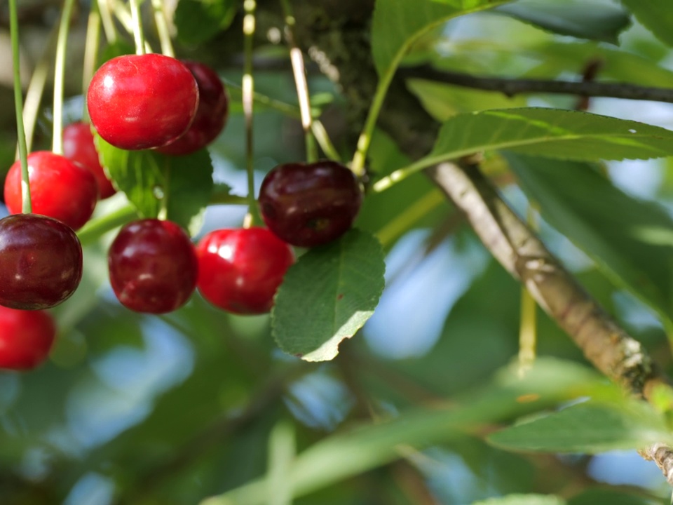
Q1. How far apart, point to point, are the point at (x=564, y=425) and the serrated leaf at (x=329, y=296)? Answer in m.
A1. about 0.047 meters

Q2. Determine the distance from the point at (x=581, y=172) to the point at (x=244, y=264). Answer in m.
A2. about 0.087 meters

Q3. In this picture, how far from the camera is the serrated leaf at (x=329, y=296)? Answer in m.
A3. about 0.236 meters

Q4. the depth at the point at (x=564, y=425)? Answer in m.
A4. about 0.227 meters

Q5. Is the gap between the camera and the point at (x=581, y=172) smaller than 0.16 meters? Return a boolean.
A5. false

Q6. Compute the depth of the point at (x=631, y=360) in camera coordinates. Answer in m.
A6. about 0.242 meters

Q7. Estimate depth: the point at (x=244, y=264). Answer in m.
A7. about 0.257 meters

